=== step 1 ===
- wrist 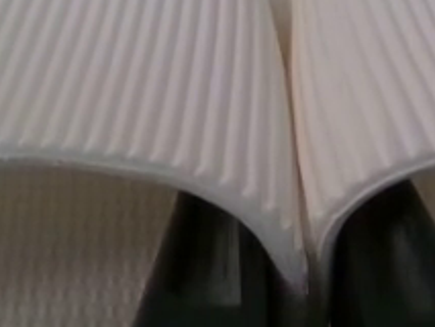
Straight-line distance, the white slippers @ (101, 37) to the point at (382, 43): 47 mm.
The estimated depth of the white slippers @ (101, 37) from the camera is 111 mm.
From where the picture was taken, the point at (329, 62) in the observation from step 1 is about 115 mm away.
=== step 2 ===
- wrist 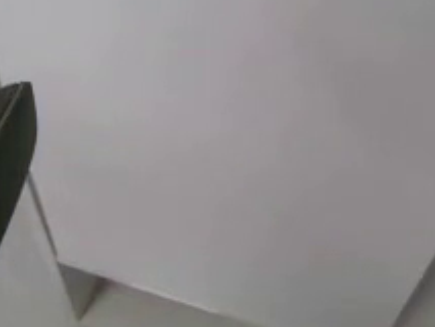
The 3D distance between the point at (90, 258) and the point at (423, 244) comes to 279 mm.
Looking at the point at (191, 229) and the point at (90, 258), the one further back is the point at (90, 258).
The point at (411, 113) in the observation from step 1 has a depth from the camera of 96 mm.
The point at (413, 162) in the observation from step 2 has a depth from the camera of 351 mm.
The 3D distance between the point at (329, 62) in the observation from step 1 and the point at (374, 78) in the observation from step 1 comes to 12 mm.
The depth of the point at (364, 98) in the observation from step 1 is 103 mm.
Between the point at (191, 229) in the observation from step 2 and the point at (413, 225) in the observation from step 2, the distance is 159 mm.
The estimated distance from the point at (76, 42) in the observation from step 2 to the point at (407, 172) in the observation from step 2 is 191 mm.
